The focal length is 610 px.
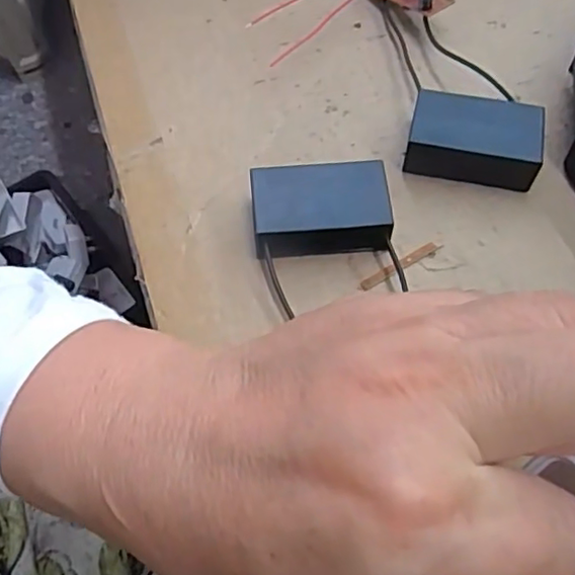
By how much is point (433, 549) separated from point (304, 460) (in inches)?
1.08

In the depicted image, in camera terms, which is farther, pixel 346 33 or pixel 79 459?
pixel 346 33

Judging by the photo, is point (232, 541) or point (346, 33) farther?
point (346, 33)

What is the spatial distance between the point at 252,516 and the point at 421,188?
15.9cm

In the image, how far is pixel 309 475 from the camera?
0.115 m

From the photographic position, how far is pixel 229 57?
27.4cm

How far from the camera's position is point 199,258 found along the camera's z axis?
0.224 meters

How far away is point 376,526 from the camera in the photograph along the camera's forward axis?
107mm

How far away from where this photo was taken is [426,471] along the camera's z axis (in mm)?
107

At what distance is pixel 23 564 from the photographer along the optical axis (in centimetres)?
32.1

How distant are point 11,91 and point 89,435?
4.726 ft

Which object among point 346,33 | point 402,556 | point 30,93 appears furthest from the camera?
point 30,93

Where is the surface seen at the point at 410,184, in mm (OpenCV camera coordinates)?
(48, -40, 241)

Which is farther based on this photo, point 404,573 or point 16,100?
point 16,100

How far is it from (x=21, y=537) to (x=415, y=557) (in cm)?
28.9

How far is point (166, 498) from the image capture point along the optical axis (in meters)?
0.132

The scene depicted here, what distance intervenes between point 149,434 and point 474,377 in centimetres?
7.3

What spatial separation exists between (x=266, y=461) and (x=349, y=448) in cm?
1.9

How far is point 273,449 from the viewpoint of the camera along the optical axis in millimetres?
121

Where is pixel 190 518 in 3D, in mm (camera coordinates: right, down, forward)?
(-20, 48, 128)

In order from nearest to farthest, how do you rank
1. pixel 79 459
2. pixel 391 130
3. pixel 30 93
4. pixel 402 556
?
1. pixel 402 556
2. pixel 79 459
3. pixel 391 130
4. pixel 30 93

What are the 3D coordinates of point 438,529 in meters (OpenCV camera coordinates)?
(0.026, 0.042, 0.106)

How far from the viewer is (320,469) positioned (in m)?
0.114
